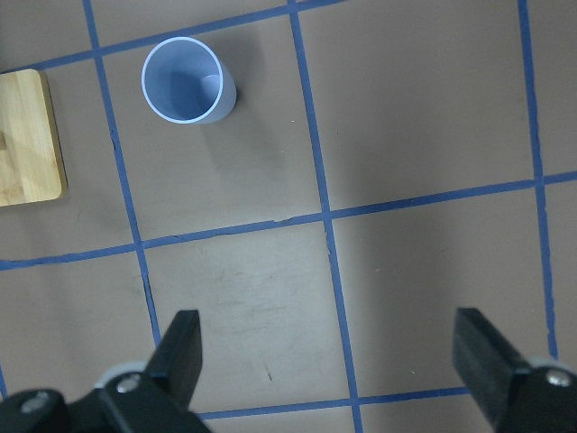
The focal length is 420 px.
Distance of point (13, 412) from the lens?
8.9cm
Please tell me the depth of point (14, 359) as seen from the camera.
57.2cm
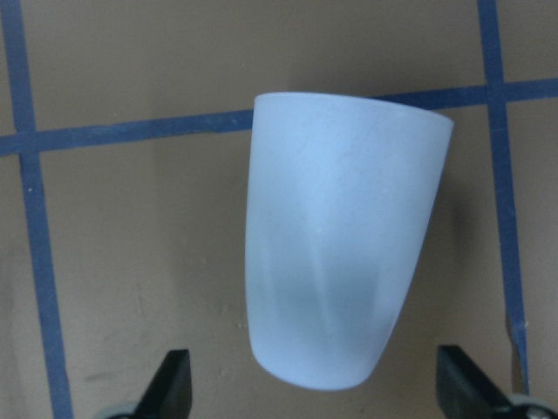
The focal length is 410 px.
Distance of point (123, 147) from the lens?
20.0cm
Please tell me the depth of point (451, 160) as seen from the camera.
20.9cm
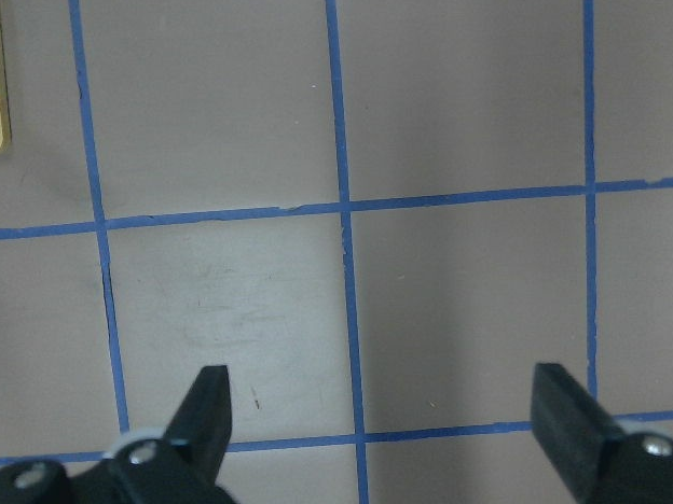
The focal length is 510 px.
Distance of point (0, 436) from the lens?
52.0cm
Please tell me the depth of point (10, 178) as seen from the camera.
49.0cm
